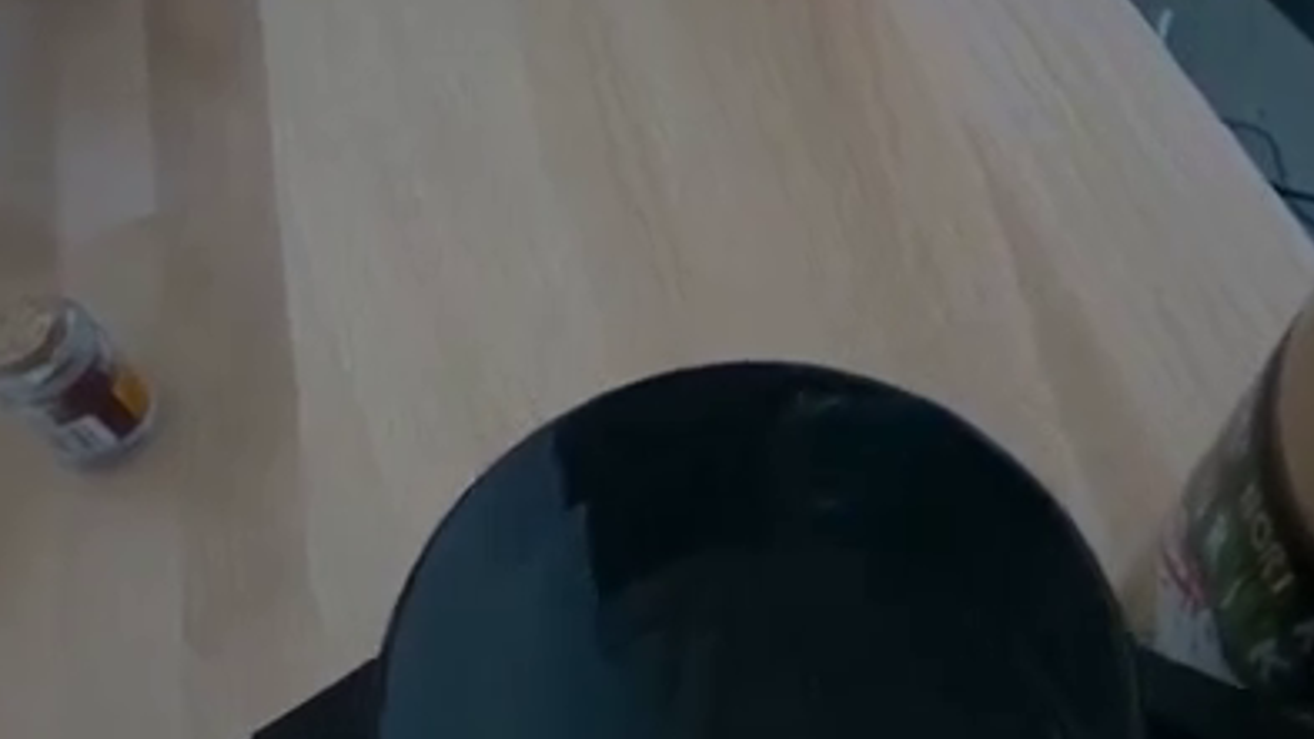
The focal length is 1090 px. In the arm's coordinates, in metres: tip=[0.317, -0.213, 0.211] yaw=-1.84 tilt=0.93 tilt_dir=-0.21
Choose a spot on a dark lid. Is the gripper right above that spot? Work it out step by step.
Dark lid: pixel (760, 707)
Where the gripper would land: (756, 641)
Error right in the image ≈ 0.000 m
Error up in the image ≈ -0.019 m
Image right, in the arm's axes = (cos(yaw), sin(yaw)) = (cos(-1.84), sin(-1.84)) = (-0.266, -0.964)
Image up, in the arm's axes = (-sin(yaw), cos(yaw)) = (0.964, -0.266)
Move = error right × image right + error up × image up = 0.000 × (-0.266, -0.964) + (-0.019) × (0.964, -0.266) = (-0.018, 0.005) m
Goal = tip + move = (0.317, -0.213) + (-0.018, 0.005) = (0.299, -0.208) m
Length of the move = √((-0.018)² + 0.005²) = 0.019 m
Lined up (within 0.02 m)? 0.019 < 0.02, so yes
